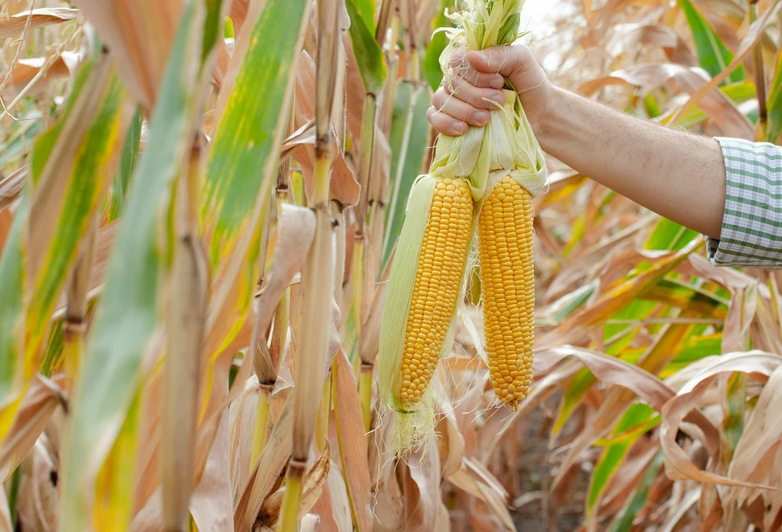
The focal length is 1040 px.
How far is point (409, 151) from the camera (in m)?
1.19
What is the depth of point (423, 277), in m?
0.86
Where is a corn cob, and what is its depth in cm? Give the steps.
Position in the image: (423, 301)
Opposite edges: (400, 450), (445, 178)
Apparent size = √((445 − 400)² + (450 − 178)²) = 276 px
True size ≈ 23.0 cm
Distance = focal length × true size ÷ apparent size = 1040 × 23.0 ÷ 276 = 86.7 cm
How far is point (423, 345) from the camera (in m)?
0.87
